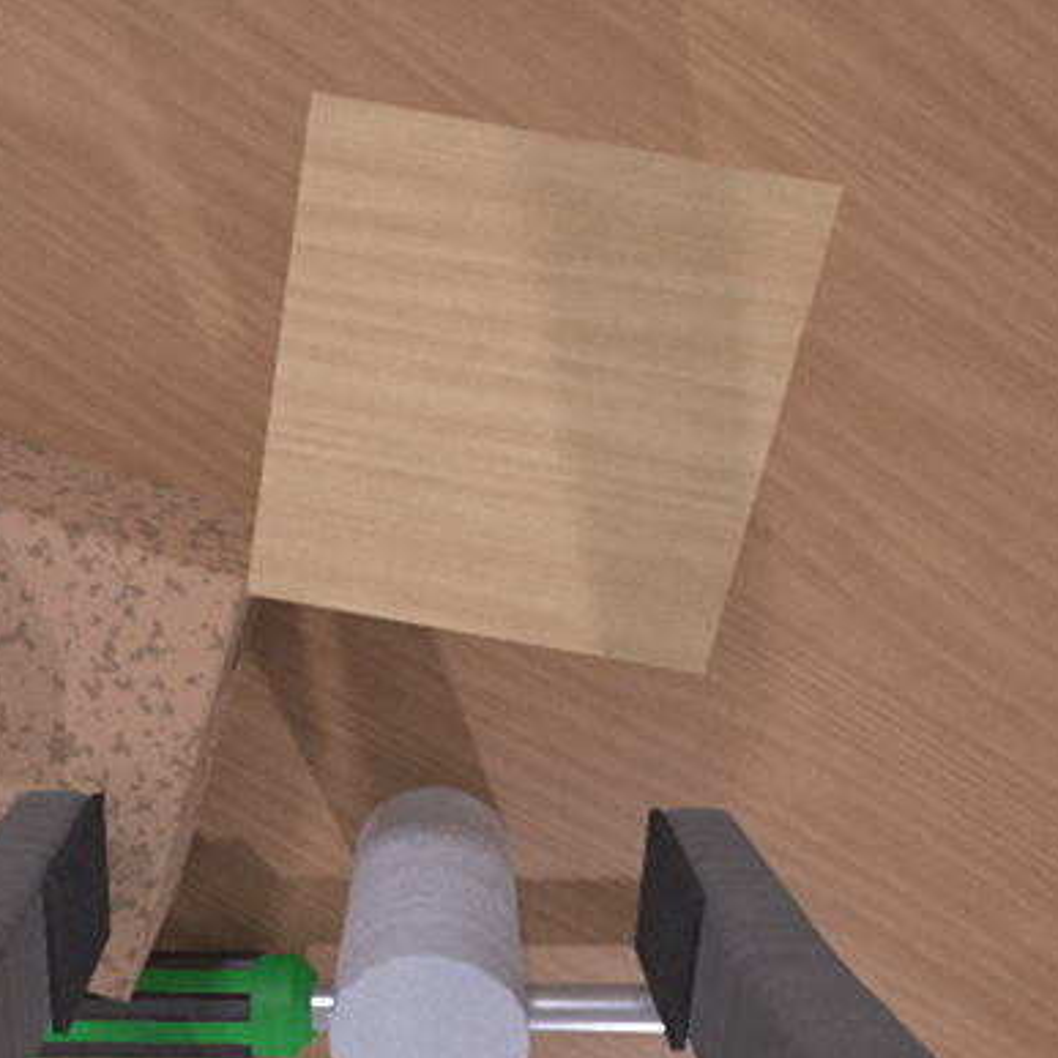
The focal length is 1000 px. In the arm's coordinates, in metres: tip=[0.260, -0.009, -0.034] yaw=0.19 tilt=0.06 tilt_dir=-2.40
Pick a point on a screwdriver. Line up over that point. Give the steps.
Screwdriver: pixel (285, 1010)
Going straight down, the gripper lands at: (392, 736)
Error right in the picture ≈ -0.016 m
Error up in the picture ≈ -0.044 m
Picture right, in the arm's axes = (cos(yaw), sin(yaw)) = (cos(0.19), sin(0.19)) = (0.982, 0.189)
Picture up, in the arm's axes = (-sin(yaw), cos(yaw)) = (-0.189, 0.982)
Move = error right · picture right + error up · picture up = -0.016 · (0.982, 0.189) + (-0.044) · (-0.189, 0.982) = (-0.007, -0.046) m
New position = tip + move = (0.260, -0.009) + (-0.007, -0.046) = (0.253, -0.055) m
Distance to move = √((-0.007)² + (-0.046)²) = 0.047 m
Lined up before the move (within 0.02 m)? 0.047 ≥ 0.02, so no
